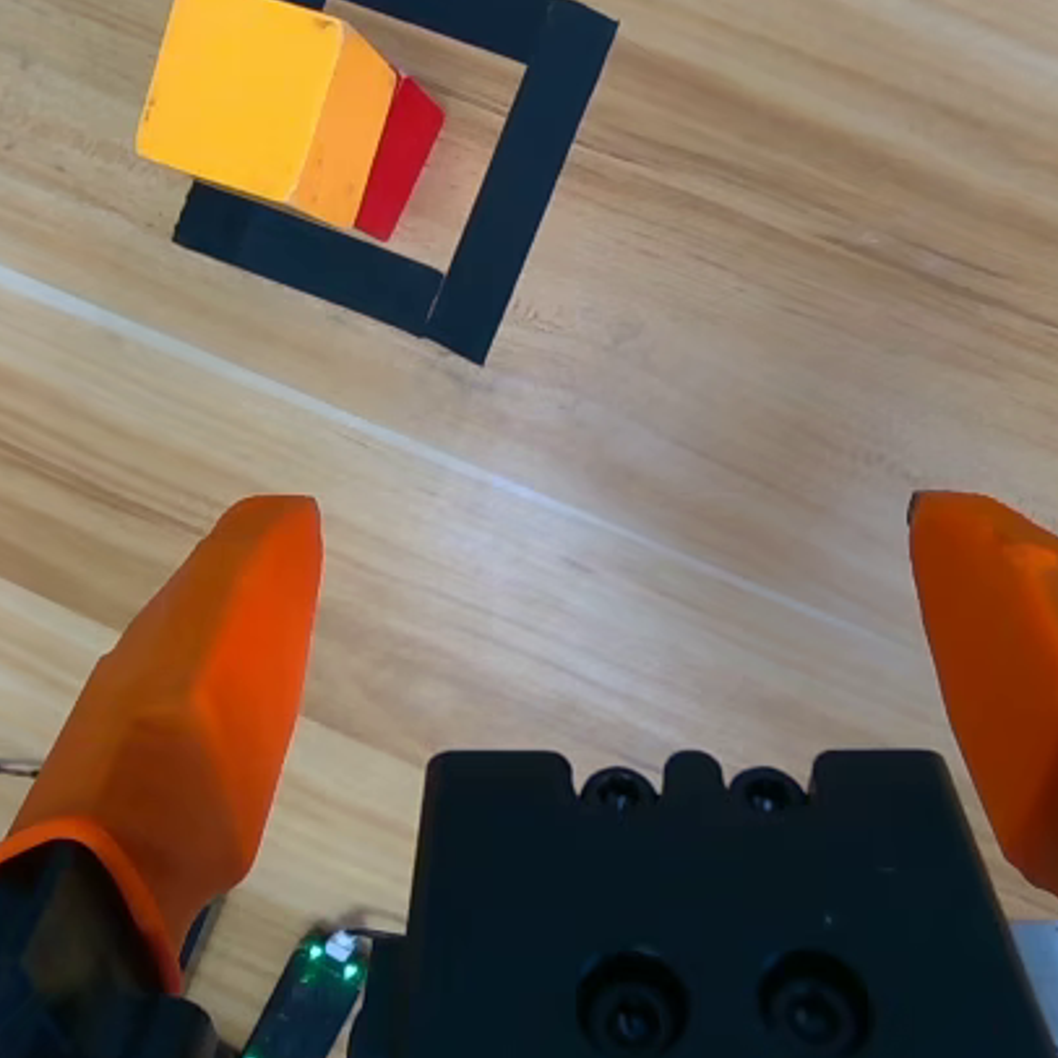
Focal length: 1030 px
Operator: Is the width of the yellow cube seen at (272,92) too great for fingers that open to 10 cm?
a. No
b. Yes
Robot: a. No
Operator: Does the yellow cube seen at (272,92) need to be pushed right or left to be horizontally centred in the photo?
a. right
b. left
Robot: a. right
